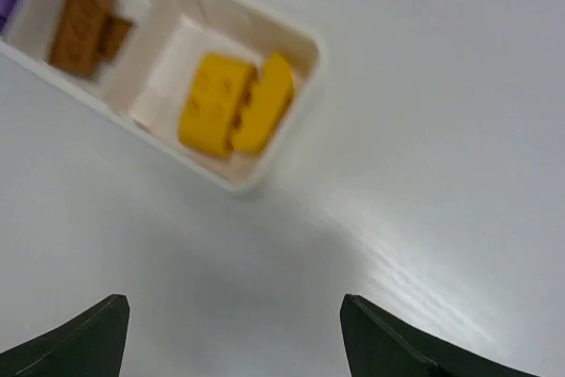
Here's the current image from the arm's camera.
The longest measurement of the yellow-orange lego seen at x=223, y=79 is around 6 cm.
To grasp the yellow-orange lego seen at x=223, y=79, the gripper must open about 3 cm.
Looking through the camera, the larger brown lego seen at x=74, y=53 is about 29 cm away.
